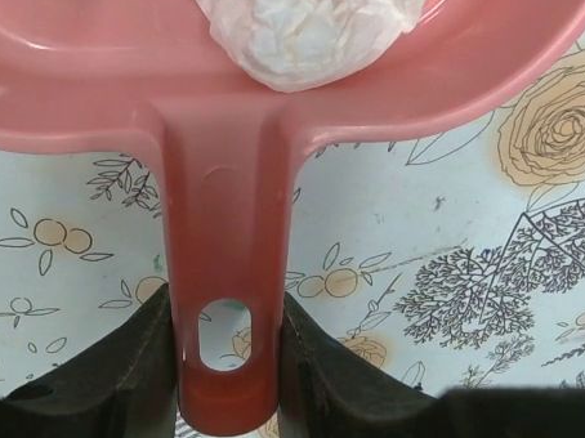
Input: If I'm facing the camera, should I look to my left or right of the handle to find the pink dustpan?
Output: right
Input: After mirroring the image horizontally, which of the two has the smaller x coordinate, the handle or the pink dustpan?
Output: the handle
